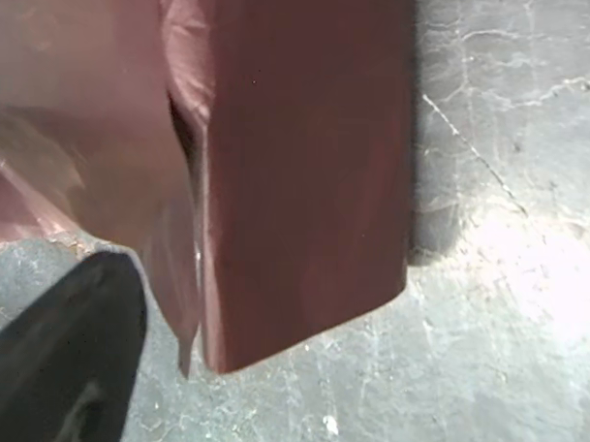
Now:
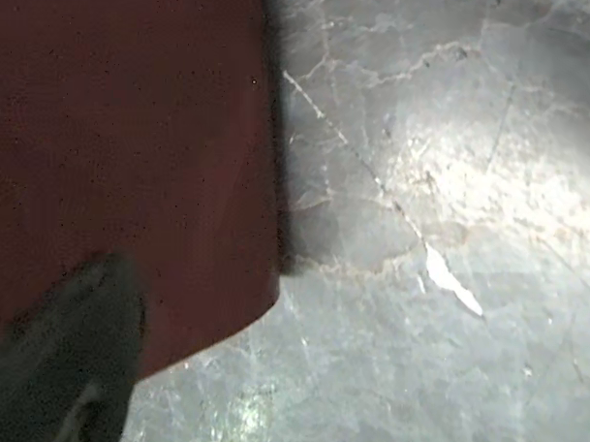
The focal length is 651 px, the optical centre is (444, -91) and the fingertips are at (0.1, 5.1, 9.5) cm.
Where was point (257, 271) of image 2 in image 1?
[393, 262]
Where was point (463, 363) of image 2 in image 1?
[574, 340]
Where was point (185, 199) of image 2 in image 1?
[356, 193]
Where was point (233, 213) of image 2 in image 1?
[380, 211]
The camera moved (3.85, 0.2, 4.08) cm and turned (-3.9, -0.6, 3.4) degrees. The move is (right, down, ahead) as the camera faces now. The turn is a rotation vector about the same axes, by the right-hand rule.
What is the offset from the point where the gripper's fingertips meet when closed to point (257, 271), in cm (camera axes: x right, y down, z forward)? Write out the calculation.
Match in image 1: (393, 262)
Lens distortion: small
Without the rotation = (393, 262) rotated by (3.9, 0.6, -3.4) degrees = (420, 209)
Shift in x = 420 - 257 = 163 px
Pixels from centre = 420 - 444 = -24 px
Depth = (focal length · move right - pixels from centre · move ahead) / shift = (651 · 3.85 - (-24) · 4.08) / 163 = (2506.35 - (-97.92)) / 163 = 2604.27 / 163 = 16.0 cm
Right of the camera ≈ -4.6 cm
Down from the camera ≈ 8.3 cm
From the fingertips = (right, down, depth) - fingertips = (-4.6, 8.3, 16.0) - (0.1, 5.1, 9.5) = (-4.7, 3.2, 6.5) cm
Between the fingers? no
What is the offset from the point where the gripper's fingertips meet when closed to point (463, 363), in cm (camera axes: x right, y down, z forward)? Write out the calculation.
Match in image 1: (574, 340)
Lens distortion: small
Without the rotation = (574, 340) rotated by (3.9, 0.6, -3.4) degrees = (599, 272)
Shift in x = 599 - 463 = 136 px
Pixels from centre = 599 - 444 = 155 px
Depth = (focal length · move right - pixels from centre · move ahead) / shift = (651 · 3.85 - 155 · 4.08) / 136 = (2506.35 - 632.4) / 136 = 1873.95 / 136 = 13.8 cm
Right of the camera ≈ 0.4 cm
Down from the camera ≈ 9.0 cm
From the fingertips = (right, down, depth) - fingertips = (0.4, 9.0, 13.8) - (0.1, 5.1, 9.5) = (0.3, 3.9, 4.3) cm
Between the fingers? no
